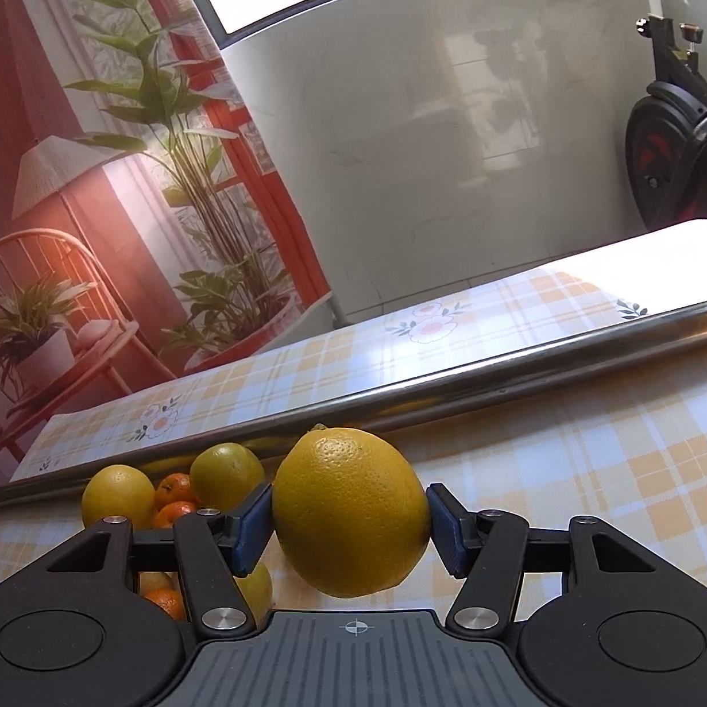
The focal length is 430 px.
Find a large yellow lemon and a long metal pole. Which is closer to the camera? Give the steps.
Large yellow lemon: at (350, 507), depth ≈ 11.3 cm
Long metal pole: at (532, 370), depth ≈ 22.5 cm
Comparison: 11.3 < 22.5
Answer: large yellow lemon
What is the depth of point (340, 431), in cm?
13.0
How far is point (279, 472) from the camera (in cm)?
12.7
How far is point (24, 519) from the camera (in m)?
0.359
